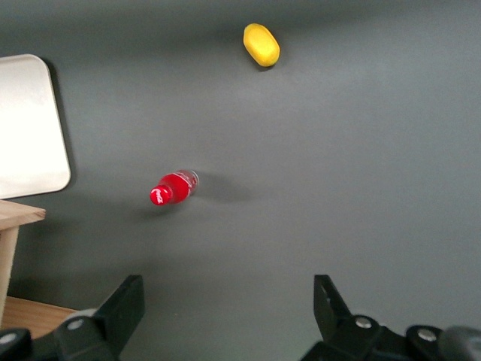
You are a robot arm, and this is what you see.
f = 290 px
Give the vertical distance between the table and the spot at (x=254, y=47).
approximately 34 millimeters

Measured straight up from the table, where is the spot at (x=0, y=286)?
approximately 213 millimeters

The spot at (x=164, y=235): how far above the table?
approximately 0 millimeters

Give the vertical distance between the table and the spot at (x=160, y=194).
approximately 186 millimeters

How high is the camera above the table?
approximately 595 millimeters

